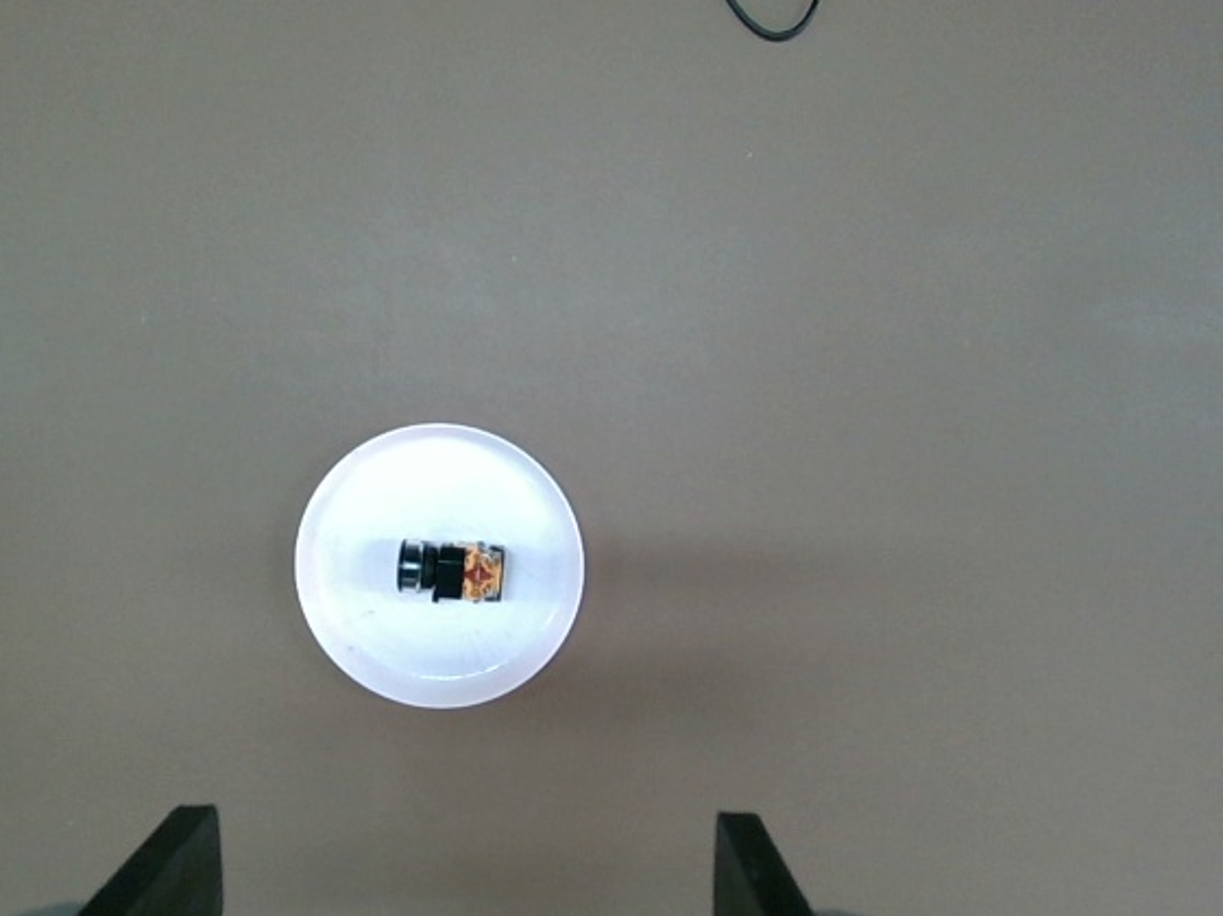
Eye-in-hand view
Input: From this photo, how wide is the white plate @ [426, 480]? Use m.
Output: 0.186 meters.
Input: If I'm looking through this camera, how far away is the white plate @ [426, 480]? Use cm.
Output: 54.7 centimeters.
